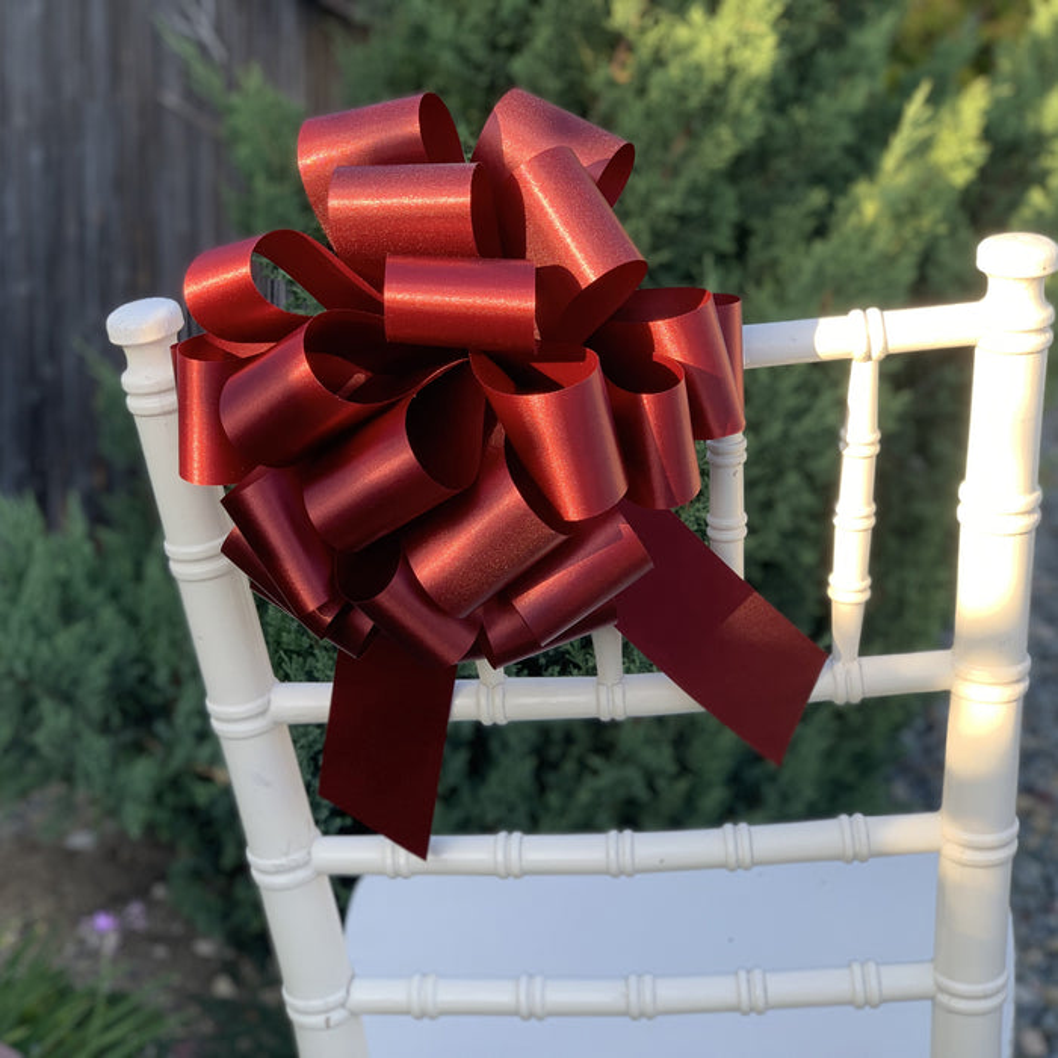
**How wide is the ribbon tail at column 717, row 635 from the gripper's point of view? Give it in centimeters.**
About 5.3 centimeters.

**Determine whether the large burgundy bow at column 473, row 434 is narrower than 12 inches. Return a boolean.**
True

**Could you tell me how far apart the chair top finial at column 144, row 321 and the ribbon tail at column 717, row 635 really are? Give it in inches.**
About 11.1 inches.

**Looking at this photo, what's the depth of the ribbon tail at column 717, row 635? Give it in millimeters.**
About 833 millimeters.

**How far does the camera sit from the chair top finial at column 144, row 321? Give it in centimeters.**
About 80.2 centimeters.

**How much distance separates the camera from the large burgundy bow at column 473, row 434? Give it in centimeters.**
About 77.1 centimeters.

